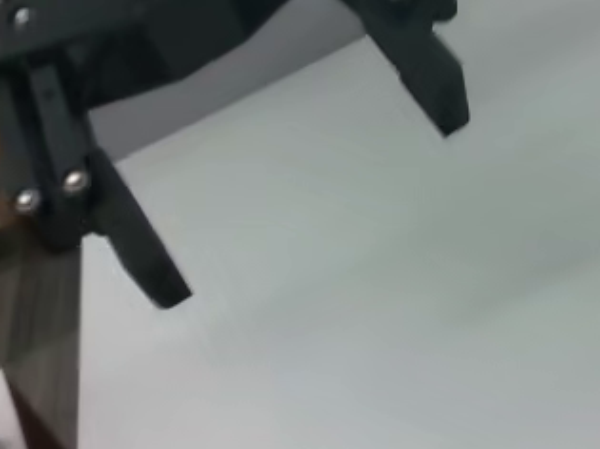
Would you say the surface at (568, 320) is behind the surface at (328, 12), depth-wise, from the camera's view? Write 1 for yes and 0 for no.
0
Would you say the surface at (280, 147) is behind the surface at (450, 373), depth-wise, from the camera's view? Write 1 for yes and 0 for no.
1
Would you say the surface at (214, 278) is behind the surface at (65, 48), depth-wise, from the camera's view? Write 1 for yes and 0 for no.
1
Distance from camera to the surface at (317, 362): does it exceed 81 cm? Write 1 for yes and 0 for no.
0
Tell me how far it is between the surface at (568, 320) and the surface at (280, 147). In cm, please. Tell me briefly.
Roughly 28.0 cm in a straight line.
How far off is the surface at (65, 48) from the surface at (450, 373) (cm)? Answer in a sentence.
The distance is about 22.1 cm.
